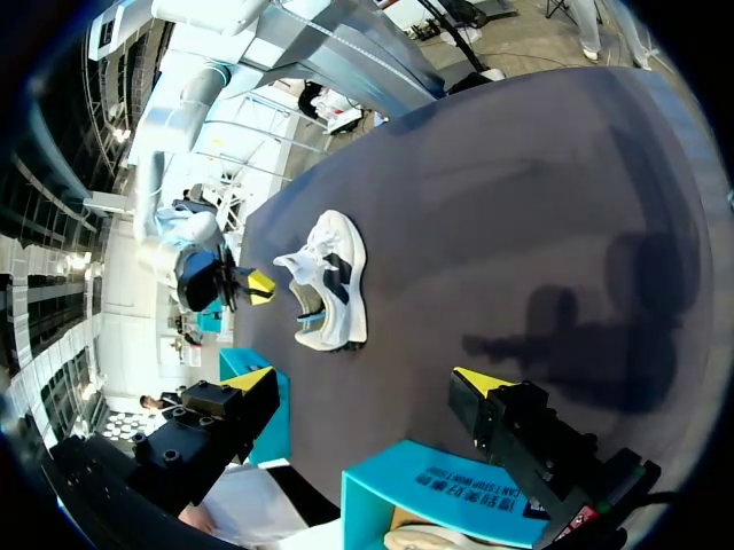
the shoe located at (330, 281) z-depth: 16.2 inches
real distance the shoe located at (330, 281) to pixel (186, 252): 11.1 inches
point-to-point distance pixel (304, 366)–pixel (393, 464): 14.8 inches
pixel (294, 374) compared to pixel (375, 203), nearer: pixel (375, 203)
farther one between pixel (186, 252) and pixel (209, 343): pixel (209, 343)
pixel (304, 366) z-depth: 23.1 inches
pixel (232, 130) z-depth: 111.4 inches
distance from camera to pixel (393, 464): 10.6 inches
